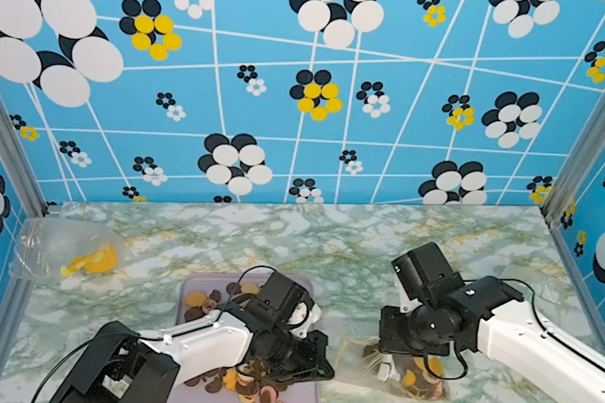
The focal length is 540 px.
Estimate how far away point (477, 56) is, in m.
0.985
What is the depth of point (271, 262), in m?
1.133
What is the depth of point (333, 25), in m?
0.943
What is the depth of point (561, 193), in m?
1.196
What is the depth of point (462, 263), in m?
1.130
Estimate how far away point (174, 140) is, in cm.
112.7
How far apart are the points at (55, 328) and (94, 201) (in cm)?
34.9
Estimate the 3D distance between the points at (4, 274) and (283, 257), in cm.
59.1
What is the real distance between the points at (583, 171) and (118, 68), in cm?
97.4
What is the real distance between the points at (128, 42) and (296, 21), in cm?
30.2
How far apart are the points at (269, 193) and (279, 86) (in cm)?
27.2
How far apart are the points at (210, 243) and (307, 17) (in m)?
0.494
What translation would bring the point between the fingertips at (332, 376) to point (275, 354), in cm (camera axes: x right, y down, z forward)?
-9.8, -5.6, -10.6
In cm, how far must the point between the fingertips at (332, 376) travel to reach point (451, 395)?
21.9
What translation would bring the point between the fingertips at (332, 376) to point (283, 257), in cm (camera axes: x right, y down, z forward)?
-7.2, -20.2, 23.7
